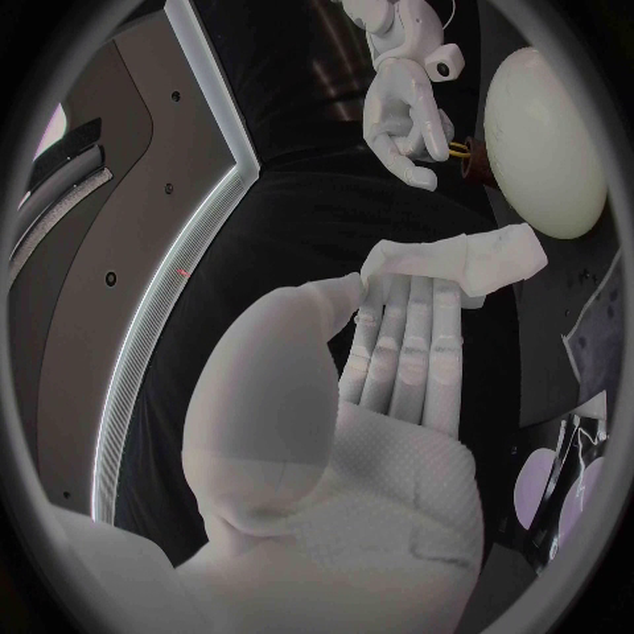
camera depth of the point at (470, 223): 62.2cm
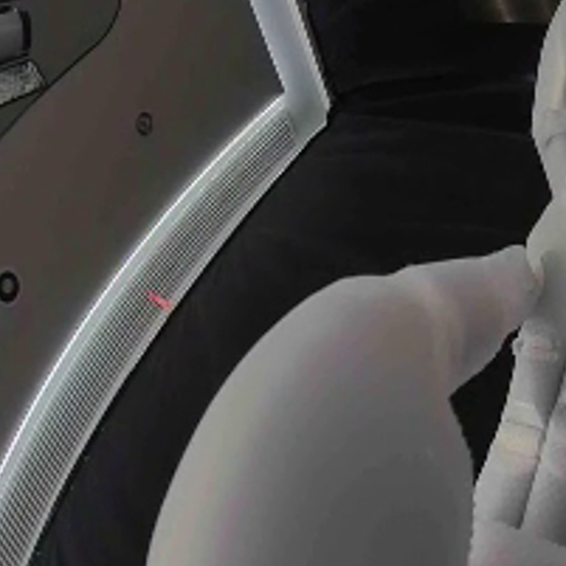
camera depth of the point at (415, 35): 121.5cm
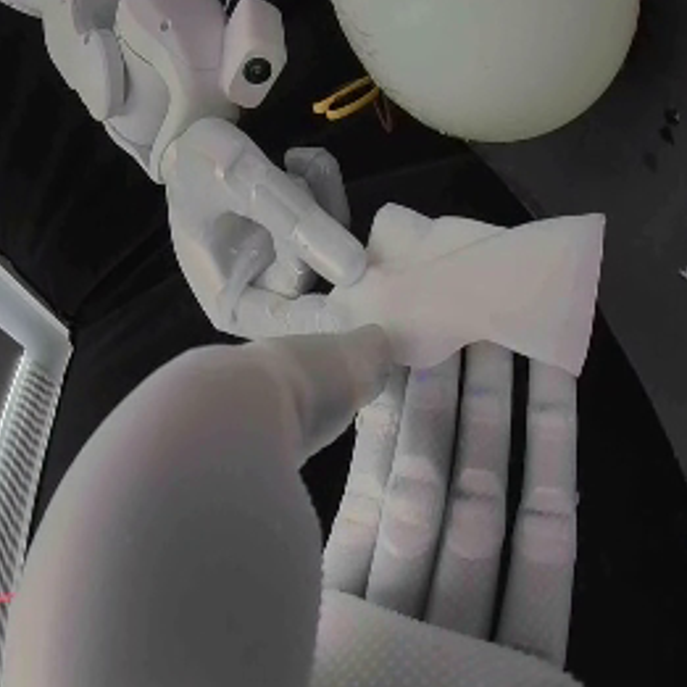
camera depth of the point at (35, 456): 95.7cm
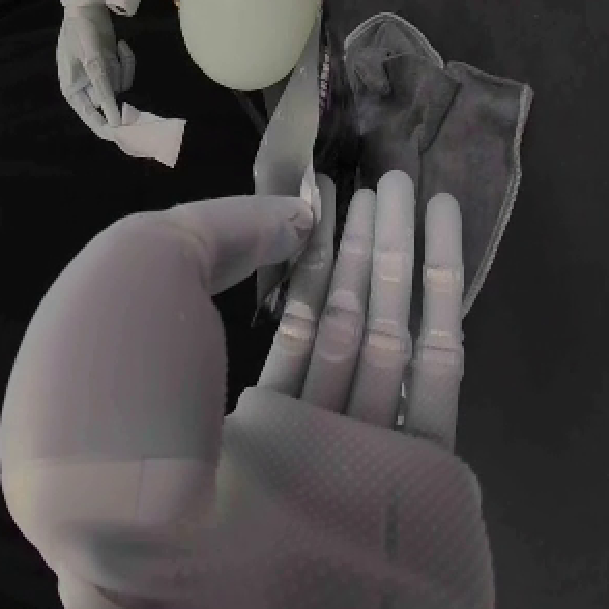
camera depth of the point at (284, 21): 22.2cm
